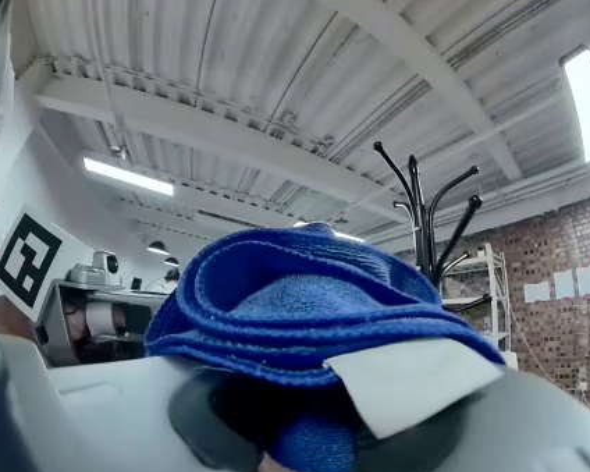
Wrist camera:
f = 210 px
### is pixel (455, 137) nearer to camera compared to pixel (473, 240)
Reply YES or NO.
YES.

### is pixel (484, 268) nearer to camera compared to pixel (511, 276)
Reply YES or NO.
NO.

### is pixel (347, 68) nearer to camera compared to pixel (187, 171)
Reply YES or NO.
YES.

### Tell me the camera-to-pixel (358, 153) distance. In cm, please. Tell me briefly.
Somewhere near 209 cm.

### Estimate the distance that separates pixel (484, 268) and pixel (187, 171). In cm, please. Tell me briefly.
I get 420 cm.

